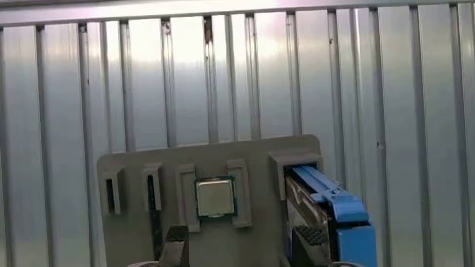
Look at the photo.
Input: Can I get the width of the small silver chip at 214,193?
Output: roughly 0.033 metres
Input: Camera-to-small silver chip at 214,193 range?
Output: roughly 0.349 metres
